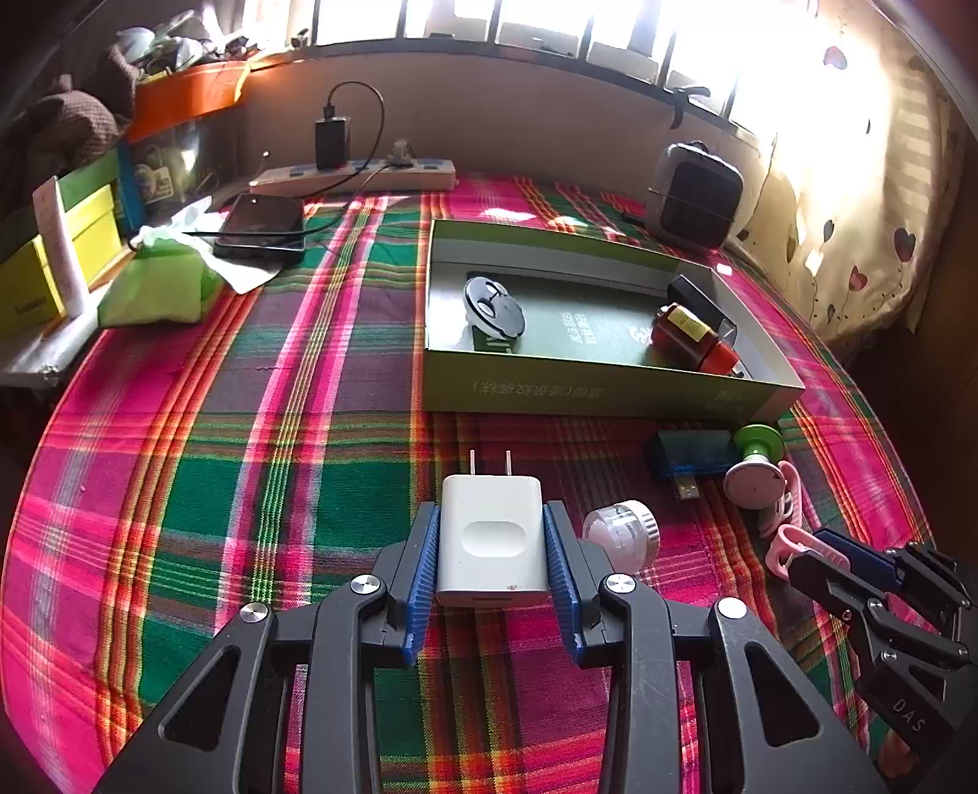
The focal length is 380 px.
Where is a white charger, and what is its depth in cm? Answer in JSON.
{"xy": [490, 535], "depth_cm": 10.5}
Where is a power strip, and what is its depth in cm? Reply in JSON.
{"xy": [429, 174], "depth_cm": 37.0}
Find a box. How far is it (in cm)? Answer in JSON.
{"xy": [588, 296], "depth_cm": 25.6}
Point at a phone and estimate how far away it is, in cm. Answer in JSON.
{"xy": [252, 213], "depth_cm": 25.2}
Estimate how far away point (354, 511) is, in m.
0.13
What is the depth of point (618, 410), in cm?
17.8
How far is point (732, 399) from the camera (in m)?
0.18
